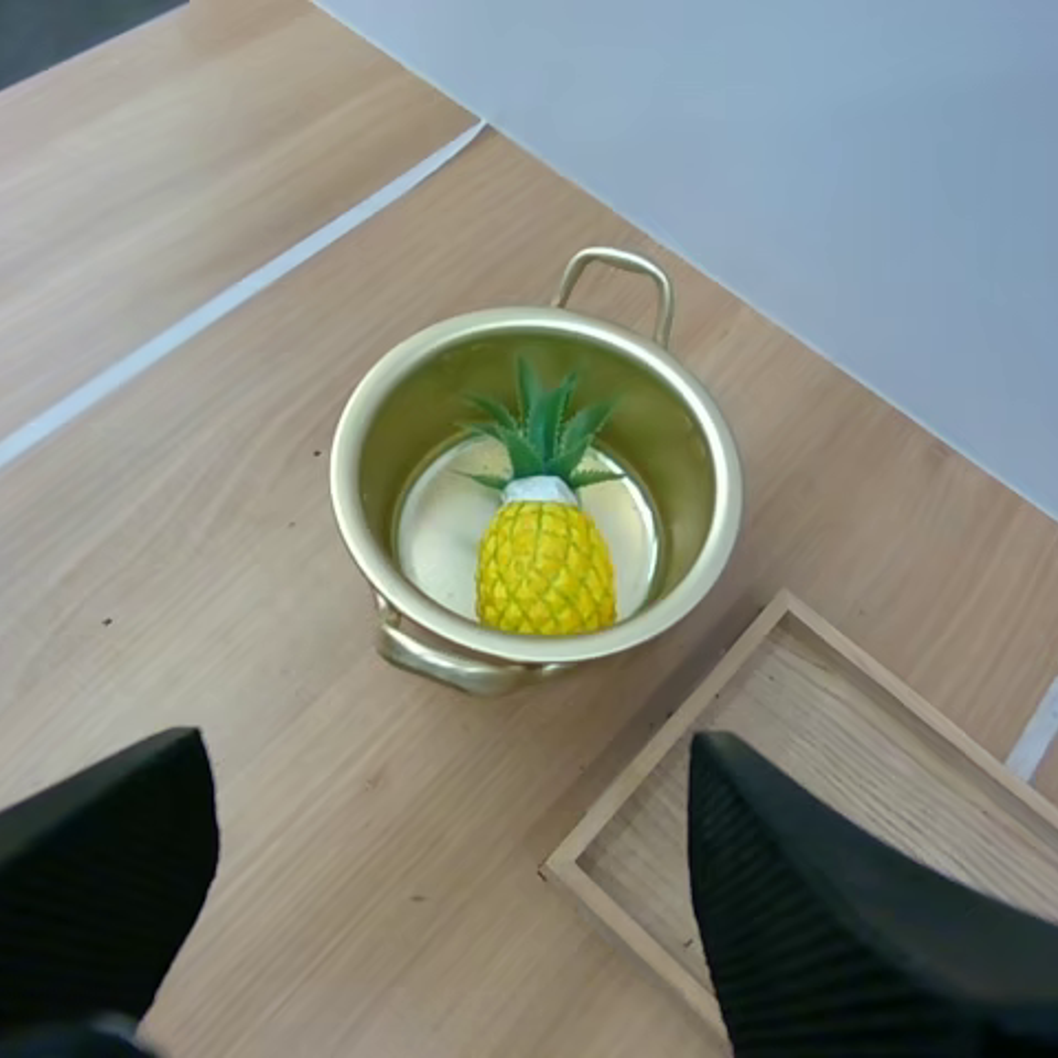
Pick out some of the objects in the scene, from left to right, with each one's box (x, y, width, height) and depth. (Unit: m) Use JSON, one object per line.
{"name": "gold metal pot", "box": [331, 247, 412, 447], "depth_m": 0.399}
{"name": "yellow toy pineapple", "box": [469, 359, 150, 276], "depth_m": 0.343}

